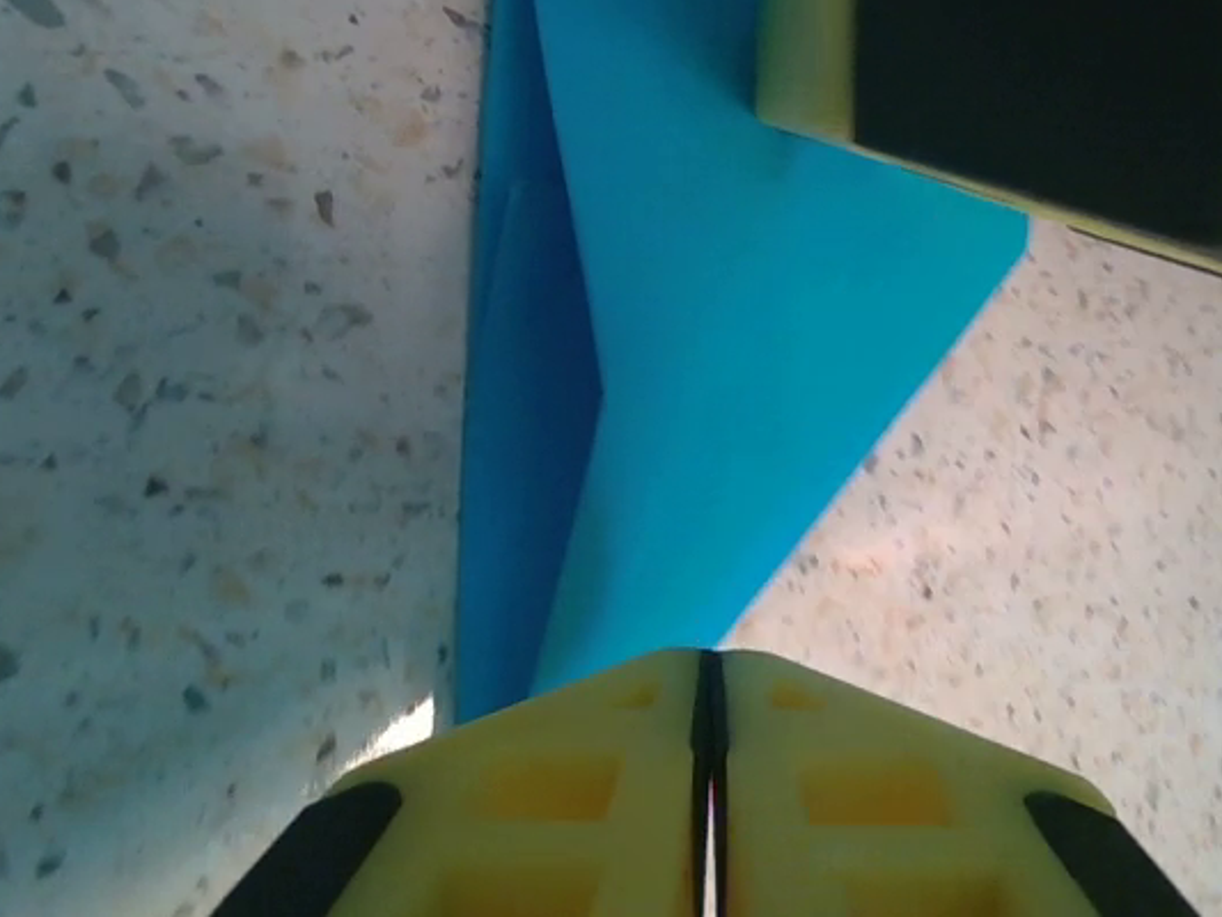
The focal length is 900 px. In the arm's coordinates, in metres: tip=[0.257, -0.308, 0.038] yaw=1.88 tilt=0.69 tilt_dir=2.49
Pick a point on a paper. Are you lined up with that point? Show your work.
Paper: pixel (700, 345)
Going straight down, the gripper lands at: (595, 611)
Error right in the image ≈ 0.015 m
Error up in the image ≈ 0.034 m
Image right, in the arm's axes = (cos(yaw), sin(yaw)) = (cos(1.88), sin(1.88)) = (-0.304, 0.953)
Image up, in the arm's axes = (-sin(yaw), cos(yaw)) = (-0.953, -0.304)
Move = error right × image right + error up × image up = 0.015 × (-0.304, 0.953) + 0.034 × (-0.953, -0.304) = (-0.037, 0.004) m
New position = tip + move = (0.257, -0.308) + (-0.037, 0.004) = (0.220, -0.304) m
Distance to move = √((-0.037)² + 0.004²) = 0.037 m
Lined up (within 0.02 m)? 0.037 ≥ 0.02, so no
